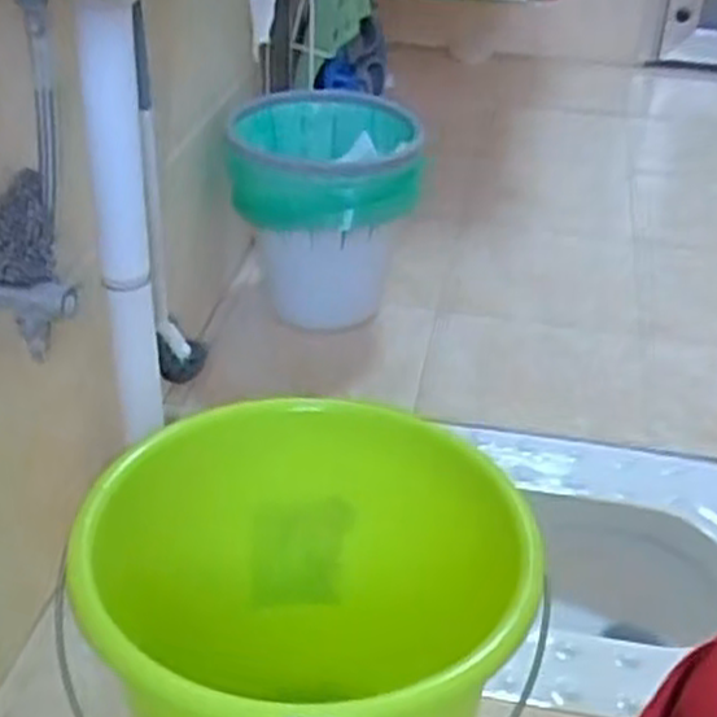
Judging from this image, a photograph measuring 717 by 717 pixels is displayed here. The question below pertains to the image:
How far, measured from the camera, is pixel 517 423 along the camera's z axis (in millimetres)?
1263

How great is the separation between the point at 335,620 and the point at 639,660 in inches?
12.33

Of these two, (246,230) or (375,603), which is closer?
(375,603)

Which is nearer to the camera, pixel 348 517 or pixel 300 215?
pixel 348 517

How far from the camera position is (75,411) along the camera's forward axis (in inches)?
40.43

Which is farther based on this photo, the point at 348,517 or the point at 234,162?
the point at 234,162

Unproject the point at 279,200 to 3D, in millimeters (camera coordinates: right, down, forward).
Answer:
(-96, -191, 1243)

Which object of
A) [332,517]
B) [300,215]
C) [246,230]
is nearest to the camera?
[332,517]

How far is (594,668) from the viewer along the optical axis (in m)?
0.978

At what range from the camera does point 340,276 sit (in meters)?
1.473

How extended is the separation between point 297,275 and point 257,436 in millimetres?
697

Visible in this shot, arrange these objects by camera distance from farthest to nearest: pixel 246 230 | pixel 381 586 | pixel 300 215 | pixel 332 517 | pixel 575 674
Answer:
pixel 246 230 > pixel 300 215 > pixel 575 674 > pixel 332 517 > pixel 381 586

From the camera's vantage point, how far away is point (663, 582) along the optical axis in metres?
1.188

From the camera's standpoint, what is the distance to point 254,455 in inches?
31.60

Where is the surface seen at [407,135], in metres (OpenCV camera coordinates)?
(0.063, -0.285, 1.320)

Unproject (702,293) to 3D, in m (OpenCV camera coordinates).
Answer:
(0.519, -0.097, 1.545)

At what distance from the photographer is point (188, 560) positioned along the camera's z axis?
0.839 meters

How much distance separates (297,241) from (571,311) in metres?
0.417

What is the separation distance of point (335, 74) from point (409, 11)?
1.164 ft

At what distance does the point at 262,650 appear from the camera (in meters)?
0.902

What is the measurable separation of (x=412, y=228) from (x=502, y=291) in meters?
0.194

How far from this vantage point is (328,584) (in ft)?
2.947

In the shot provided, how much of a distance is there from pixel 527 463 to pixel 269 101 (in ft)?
1.939
